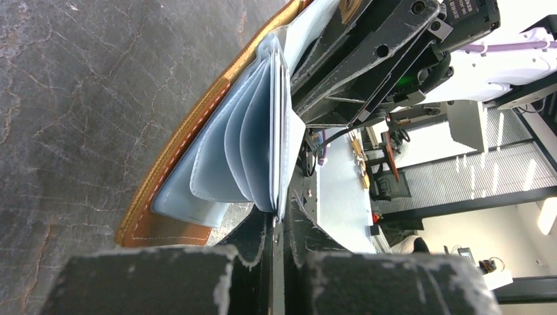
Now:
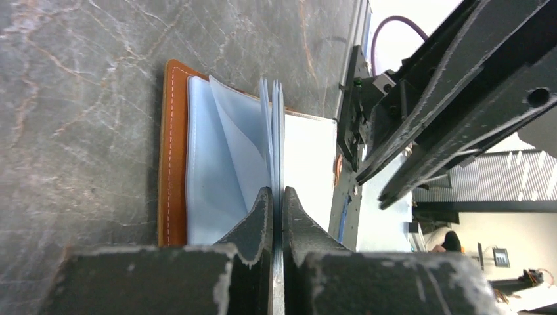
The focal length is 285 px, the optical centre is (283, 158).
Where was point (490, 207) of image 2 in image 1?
[448, 209]
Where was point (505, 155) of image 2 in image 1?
[453, 159]
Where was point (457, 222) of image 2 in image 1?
[422, 228]
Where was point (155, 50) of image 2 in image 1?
[114, 71]
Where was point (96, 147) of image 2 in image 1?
[70, 146]
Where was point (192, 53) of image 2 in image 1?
[145, 74]
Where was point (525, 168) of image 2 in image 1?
[472, 169]
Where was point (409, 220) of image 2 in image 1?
[370, 223]
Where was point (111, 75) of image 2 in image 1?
[78, 90]
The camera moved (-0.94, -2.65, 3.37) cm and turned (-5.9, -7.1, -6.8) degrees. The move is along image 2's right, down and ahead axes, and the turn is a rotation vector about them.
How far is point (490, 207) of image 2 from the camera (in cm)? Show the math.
In image 1: (448, 209)
Lens distortion: small
Corrected for the turn = (448, 209) rotated by (5.9, 7.1, 6.8) degrees = (489, 205)
Disparity in y = 205 - 207 = -2 px, too small to triangulate
Estimated depth ≈ 374.9 cm
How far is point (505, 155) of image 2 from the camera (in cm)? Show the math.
In image 1: (453, 159)
Lens distortion: small
Corrected for the turn = (453, 159) rotated by (5.9, 7.1, 6.8) degrees = (506, 153)
Disparity in y = 153 - 155 = -2 px, too small to triangulate
Estimated depth ≈ 391.6 cm
